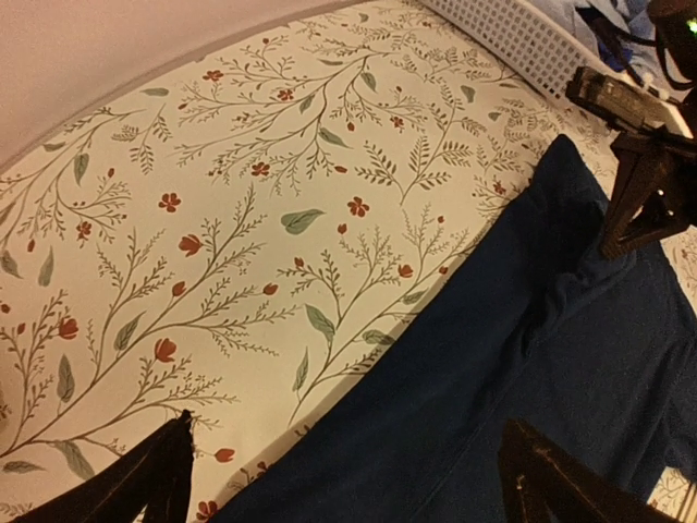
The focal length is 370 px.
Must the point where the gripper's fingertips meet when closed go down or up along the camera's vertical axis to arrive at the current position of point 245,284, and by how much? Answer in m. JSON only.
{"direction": "up", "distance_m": 0.033}

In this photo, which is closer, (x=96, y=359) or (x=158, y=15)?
(x=96, y=359)

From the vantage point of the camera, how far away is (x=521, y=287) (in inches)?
10.77

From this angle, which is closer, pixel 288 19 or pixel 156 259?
pixel 156 259

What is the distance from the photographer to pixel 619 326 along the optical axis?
0.936 feet

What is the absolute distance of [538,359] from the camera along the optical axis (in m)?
0.256

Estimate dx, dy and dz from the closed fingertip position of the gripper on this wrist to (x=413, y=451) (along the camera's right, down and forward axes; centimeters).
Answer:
(4.3, 7.3, 11.8)

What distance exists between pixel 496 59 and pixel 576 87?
0.292 m

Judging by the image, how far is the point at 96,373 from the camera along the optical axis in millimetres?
193

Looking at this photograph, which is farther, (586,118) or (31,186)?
(586,118)

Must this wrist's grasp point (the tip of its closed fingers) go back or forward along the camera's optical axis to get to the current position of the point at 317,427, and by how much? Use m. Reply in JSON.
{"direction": "forward", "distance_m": 0.113}

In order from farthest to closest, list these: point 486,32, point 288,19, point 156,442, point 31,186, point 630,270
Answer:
point 486,32
point 288,19
point 630,270
point 31,186
point 156,442

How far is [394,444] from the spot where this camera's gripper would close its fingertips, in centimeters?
13.9

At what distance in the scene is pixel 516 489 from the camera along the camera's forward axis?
79 millimetres

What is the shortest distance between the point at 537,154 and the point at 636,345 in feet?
0.751

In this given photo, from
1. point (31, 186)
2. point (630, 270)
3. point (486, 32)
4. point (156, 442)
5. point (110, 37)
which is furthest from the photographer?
point (486, 32)

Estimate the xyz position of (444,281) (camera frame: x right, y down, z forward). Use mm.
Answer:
(74, 19, 270)

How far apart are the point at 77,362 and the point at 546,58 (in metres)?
0.545

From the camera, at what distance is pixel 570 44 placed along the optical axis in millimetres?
319

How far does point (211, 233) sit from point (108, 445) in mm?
159

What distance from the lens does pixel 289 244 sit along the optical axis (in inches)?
10.12

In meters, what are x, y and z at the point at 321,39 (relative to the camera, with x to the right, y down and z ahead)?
(-0.026, -0.241, 0.365)

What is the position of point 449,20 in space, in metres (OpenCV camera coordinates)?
(0.151, -0.342, 0.450)

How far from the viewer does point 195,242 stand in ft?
0.798

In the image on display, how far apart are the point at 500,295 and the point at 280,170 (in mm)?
196

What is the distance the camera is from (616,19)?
361 mm

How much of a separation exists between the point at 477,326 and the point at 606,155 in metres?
0.348
